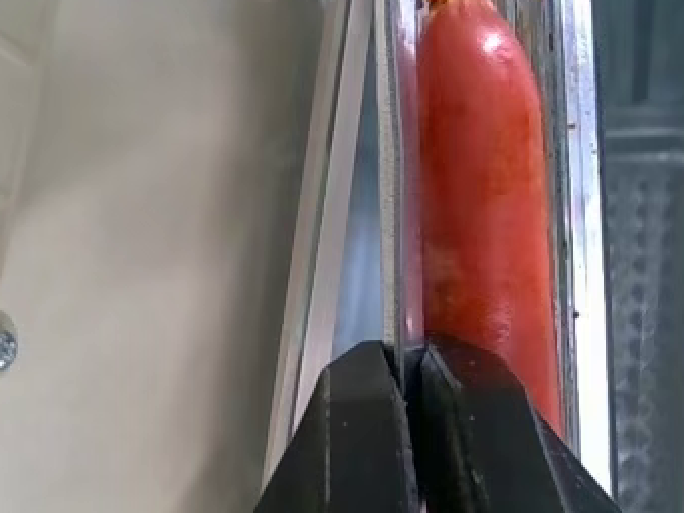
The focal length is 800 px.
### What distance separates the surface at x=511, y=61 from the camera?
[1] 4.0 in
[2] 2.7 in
1

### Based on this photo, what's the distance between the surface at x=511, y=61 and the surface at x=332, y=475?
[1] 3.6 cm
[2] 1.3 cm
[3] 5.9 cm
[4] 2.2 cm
3

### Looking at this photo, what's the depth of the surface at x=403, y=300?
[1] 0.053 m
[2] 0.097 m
2

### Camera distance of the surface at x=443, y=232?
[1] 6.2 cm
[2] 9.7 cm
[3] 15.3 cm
2

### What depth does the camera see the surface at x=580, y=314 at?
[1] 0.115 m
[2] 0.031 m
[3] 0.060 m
1

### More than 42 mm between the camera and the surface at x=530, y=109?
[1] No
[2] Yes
2

